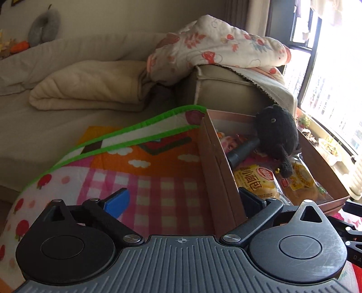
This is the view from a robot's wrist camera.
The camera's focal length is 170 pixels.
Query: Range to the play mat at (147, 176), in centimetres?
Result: 22.6 centimetres
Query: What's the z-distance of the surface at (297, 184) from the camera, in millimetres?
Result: 186 millimetres
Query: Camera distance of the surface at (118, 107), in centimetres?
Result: 48.7 centimetres
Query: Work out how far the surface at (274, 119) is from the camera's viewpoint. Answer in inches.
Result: 8.7 inches
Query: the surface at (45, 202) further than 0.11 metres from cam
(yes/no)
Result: Yes
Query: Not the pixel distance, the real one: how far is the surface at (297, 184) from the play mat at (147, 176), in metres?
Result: 0.206 metres
